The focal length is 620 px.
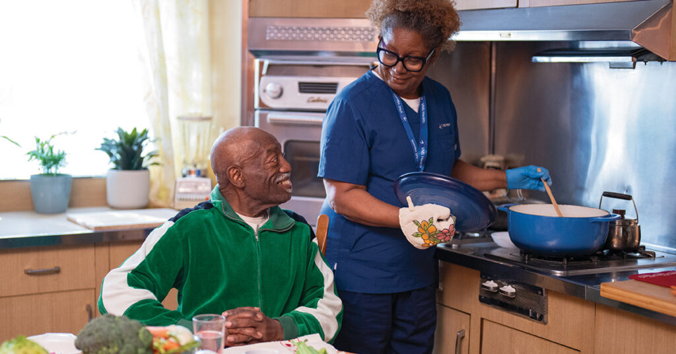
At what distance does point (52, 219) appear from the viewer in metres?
2.69

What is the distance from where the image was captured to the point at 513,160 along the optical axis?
109 inches

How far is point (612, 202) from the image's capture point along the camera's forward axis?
242 cm

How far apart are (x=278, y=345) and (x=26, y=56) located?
7.52ft

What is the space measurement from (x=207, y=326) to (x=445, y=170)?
3.90 ft

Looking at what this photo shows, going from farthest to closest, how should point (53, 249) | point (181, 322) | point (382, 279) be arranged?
point (53, 249), point (382, 279), point (181, 322)

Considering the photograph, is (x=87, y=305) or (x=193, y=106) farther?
(x=193, y=106)

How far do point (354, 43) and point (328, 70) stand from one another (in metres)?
0.17

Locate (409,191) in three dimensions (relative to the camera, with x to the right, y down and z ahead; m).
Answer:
(0.21, 0.04, 1.80)

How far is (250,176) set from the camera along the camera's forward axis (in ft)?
5.20

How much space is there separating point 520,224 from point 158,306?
113 centimetres

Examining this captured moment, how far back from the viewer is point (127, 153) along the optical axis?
2.95 metres

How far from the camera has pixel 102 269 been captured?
2.46 meters

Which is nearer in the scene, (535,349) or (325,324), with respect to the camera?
(325,324)

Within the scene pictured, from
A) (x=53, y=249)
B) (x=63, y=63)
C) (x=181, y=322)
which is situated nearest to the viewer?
(x=181, y=322)

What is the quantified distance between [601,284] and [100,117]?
2470mm

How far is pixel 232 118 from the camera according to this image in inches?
131

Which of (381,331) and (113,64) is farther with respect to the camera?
(113,64)

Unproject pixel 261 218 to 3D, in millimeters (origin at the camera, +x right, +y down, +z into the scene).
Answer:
(-203, 112, 1663)

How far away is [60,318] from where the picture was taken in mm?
2387

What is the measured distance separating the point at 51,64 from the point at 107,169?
1.86ft

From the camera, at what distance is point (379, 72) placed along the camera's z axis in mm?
1996

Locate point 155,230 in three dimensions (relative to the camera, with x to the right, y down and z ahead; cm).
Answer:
(-46, 13, 156)
